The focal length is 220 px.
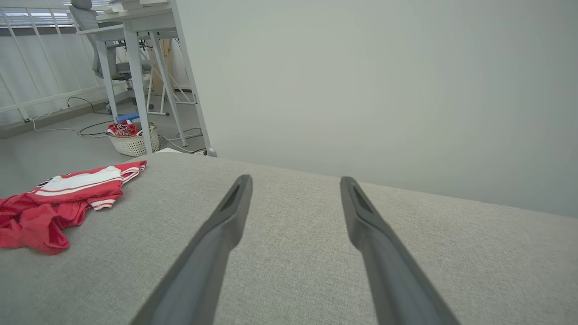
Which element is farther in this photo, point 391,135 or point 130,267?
point 391,135

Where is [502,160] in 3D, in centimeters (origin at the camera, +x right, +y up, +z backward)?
(49.1, 0.2, -49.0)

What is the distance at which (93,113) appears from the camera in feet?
8.267

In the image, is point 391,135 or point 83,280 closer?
point 83,280

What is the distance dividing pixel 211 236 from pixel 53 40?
351.0 cm

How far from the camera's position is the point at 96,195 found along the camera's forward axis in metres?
0.383

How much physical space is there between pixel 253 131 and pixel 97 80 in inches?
119.69

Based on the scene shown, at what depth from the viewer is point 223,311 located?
229 millimetres

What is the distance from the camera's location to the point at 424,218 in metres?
0.337

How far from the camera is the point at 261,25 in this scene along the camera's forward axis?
0.579 meters

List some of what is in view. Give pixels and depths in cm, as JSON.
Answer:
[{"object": "garment", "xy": [63, 199], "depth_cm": 37.5}]

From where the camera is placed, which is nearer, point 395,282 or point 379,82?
point 395,282

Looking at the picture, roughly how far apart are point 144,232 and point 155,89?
2.822 metres

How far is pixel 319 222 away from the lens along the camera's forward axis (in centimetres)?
33.3

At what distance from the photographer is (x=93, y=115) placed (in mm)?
2450

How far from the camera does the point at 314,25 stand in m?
0.526

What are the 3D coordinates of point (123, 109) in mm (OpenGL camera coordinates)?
(-1810, 575, -2387)

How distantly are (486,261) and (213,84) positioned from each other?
78.9cm
